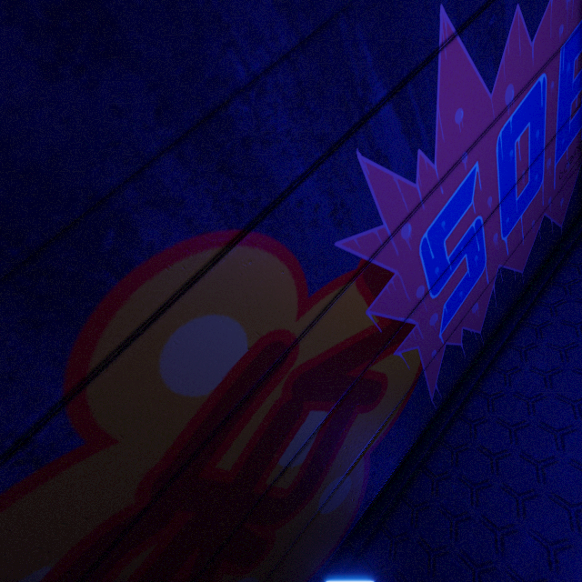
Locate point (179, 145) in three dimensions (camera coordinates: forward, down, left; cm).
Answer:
(139, -69, 53)

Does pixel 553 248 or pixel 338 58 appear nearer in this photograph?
pixel 338 58

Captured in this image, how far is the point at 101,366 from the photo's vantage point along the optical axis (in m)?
1.47

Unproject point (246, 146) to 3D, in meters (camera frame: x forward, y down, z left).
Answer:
(1.56, -0.77, 0.24)

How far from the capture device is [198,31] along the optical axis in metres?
1.18

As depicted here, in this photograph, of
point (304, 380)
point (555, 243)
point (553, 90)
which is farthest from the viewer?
point (555, 243)

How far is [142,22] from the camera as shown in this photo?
3.56ft

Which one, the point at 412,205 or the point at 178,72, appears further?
the point at 412,205

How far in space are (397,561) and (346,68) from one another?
4.55 m

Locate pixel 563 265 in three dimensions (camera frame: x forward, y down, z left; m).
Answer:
(4.34, -0.39, -4.06)

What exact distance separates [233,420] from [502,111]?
11.8 ft

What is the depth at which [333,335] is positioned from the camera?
233 centimetres

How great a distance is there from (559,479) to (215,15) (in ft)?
15.1

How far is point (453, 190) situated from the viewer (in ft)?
8.73

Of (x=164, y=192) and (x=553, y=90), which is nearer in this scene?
(x=164, y=192)

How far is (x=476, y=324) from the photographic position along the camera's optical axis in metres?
3.69

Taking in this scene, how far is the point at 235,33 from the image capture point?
1258 millimetres

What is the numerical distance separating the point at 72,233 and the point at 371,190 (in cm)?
183

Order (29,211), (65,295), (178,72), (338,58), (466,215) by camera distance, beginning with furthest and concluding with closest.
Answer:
1. (466,215)
2. (338,58)
3. (65,295)
4. (178,72)
5. (29,211)

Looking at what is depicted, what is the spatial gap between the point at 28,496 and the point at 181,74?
2114 mm

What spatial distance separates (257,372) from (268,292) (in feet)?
1.89

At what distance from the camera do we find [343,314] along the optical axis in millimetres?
2322

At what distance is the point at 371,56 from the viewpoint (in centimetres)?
182
